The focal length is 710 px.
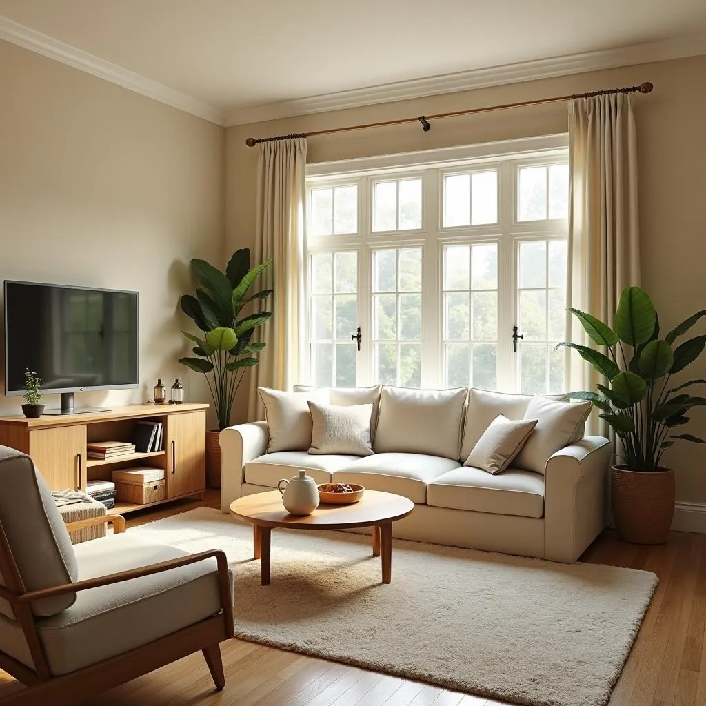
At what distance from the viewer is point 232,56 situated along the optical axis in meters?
4.86

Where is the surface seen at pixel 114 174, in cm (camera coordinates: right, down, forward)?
(-172, -129, 512)

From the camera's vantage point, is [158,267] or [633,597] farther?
[158,267]

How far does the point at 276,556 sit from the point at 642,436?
238 cm

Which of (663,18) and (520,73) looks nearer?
(663,18)

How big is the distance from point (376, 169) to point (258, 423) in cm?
216

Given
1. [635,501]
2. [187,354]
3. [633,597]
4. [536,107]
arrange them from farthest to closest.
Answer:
1. [187,354]
2. [536,107]
3. [635,501]
4. [633,597]

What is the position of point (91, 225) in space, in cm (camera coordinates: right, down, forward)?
(-182, -88, 493)

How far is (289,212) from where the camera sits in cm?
580

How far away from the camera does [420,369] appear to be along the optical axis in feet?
17.8

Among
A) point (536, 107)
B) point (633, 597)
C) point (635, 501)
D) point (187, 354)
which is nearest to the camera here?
point (633, 597)

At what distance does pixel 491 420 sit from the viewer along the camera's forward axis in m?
4.64

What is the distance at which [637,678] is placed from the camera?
8.33 feet

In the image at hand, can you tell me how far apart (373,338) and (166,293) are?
1.68m

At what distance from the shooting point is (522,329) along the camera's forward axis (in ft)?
16.7

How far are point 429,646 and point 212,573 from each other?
95 cm

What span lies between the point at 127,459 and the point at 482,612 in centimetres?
268

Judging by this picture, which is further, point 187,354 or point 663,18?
point 187,354

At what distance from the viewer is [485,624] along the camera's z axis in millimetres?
2988

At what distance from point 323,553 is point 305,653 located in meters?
1.26

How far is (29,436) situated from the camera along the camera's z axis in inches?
160

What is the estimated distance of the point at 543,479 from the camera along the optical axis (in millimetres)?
4066

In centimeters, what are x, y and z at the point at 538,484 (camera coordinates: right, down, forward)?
(104, 73, 396)
